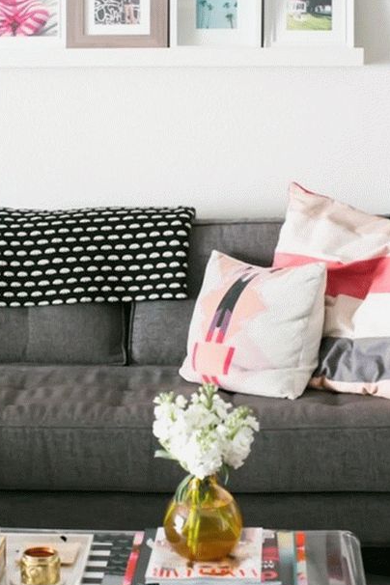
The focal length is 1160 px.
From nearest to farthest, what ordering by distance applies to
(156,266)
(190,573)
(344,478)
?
(190,573) < (344,478) < (156,266)

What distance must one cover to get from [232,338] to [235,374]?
3.5 inches

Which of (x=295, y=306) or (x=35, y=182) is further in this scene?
(x=35, y=182)

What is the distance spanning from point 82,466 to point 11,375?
0.50 meters

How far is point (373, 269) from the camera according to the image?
9.48 feet

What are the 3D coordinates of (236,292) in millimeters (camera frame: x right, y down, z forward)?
(103, 1, 2844)

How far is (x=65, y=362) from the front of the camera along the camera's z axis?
311 cm

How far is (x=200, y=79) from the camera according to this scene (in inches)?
134

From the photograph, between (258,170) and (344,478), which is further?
(258,170)

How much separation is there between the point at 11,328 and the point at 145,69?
879 millimetres

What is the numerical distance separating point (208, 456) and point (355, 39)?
1.89m

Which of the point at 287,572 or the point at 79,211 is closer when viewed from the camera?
the point at 287,572

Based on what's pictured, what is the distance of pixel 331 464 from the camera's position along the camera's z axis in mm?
2499

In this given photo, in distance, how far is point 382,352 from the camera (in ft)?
8.93

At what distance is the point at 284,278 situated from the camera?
2808 millimetres

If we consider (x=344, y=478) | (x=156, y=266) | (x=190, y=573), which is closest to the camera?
(x=190, y=573)

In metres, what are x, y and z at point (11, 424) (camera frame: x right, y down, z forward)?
(-0.40, 0.29, 2.55)

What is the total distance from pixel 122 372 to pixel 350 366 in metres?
0.61

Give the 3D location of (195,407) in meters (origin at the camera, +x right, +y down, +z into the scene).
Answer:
(0.00, 0.19, 1.87)

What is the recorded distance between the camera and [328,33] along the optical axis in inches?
132

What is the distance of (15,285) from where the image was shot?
307 centimetres

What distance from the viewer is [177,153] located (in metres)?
3.44

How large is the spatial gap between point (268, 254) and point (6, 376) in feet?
2.51
